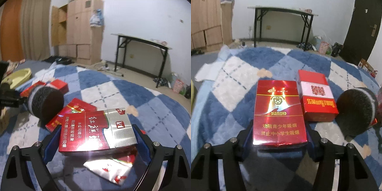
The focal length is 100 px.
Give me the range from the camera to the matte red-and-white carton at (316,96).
13.7cm

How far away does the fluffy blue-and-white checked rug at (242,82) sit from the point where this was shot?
16.5cm

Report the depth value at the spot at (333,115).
12.8cm

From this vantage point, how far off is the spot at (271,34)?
160.4cm

